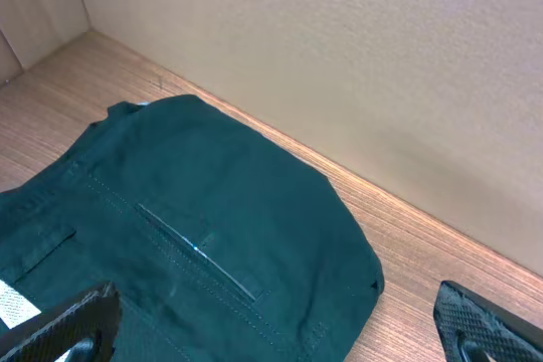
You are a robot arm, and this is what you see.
(1) Along the approach axis only, how far from the fingertips to the garment near (175, 209)?
Solution: Roughly 169 mm.
(2) The garment near (175, 209) on the left side of the tool? Answer yes or no.
Solution: yes
